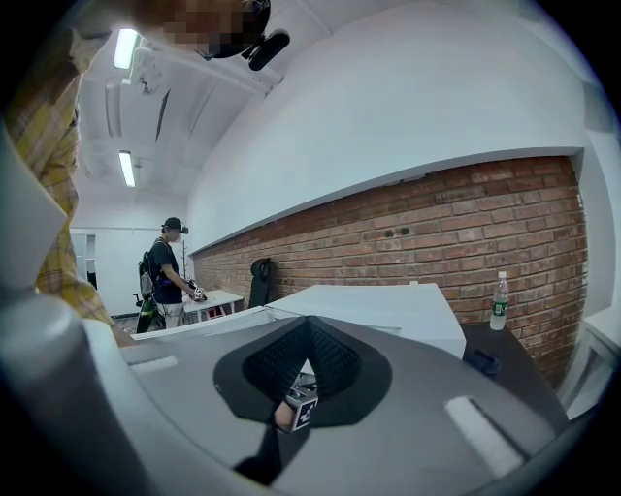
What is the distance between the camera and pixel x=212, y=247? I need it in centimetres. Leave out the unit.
218.5
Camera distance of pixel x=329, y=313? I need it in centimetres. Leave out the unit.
30.5
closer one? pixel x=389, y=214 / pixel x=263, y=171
pixel x=389, y=214
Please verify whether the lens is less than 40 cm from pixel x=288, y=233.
No.
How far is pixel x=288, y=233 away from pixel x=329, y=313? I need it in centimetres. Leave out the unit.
81.1
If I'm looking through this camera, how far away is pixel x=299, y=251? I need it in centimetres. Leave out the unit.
99.6
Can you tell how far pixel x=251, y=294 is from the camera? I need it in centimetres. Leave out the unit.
121.0
